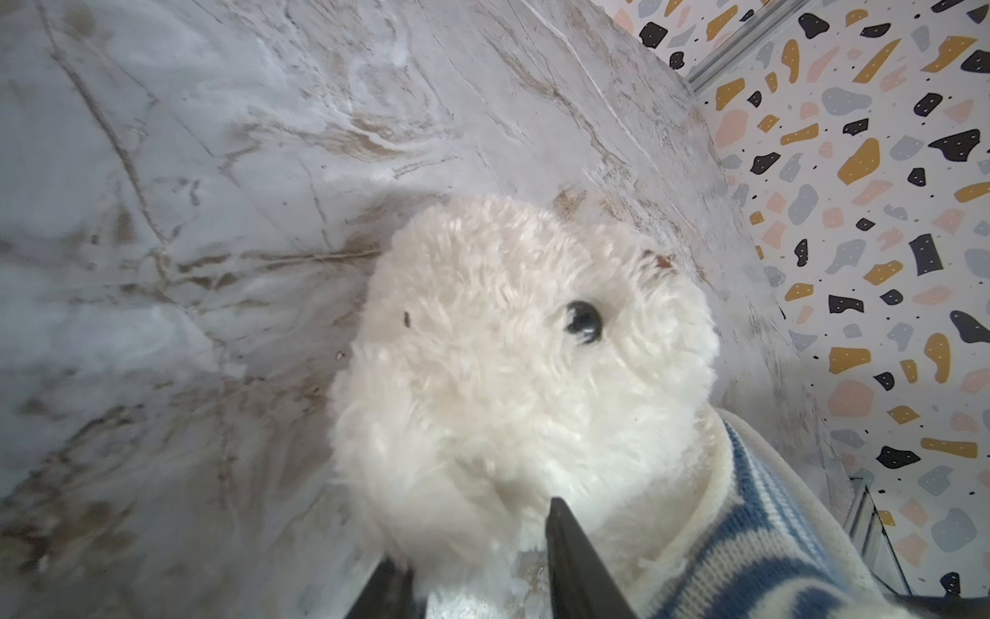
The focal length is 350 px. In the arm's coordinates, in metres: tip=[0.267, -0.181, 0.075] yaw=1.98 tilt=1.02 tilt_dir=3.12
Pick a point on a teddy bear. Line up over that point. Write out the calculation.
Teddy bear: pixel (524, 385)
Going straight down, the gripper lands at: (393, 516)
Gap right in the image ≈ 0.000 m
Gap up in the image ≈ 0.032 m
Image right, in the arm's axes = (cos(yaw), sin(yaw)) = (cos(1.98), sin(1.98)) = (-0.398, 0.917)
Image up, in the arm's axes = (-sin(yaw), cos(yaw)) = (-0.917, -0.398)
Move = gap right * image right + gap up * image up = 0.000 * (-0.398, 0.917) + 0.032 * (-0.917, -0.398) = (-0.029, -0.013) m
New position = tip + move = (0.267, -0.181) + (-0.029, -0.013) = (0.238, -0.194) m
Length of the move = sqrt((-0.029)^2 + (-0.013)^2) = 0.032 m
Lined up before moving (within 0.02 m)? 0.032 >= 0.02, so no
